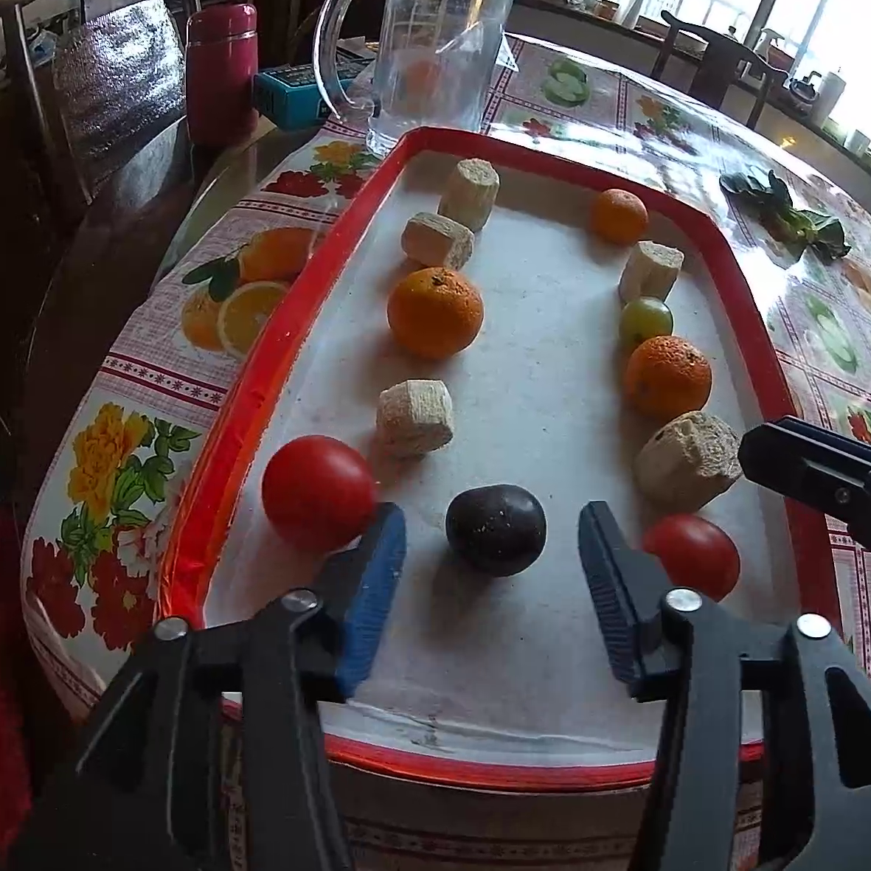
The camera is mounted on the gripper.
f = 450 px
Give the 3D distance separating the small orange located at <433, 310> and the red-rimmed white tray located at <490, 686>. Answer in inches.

5in

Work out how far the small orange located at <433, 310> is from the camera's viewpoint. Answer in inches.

6in

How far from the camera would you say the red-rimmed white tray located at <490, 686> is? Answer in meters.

0.11m

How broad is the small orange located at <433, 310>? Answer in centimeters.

3cm

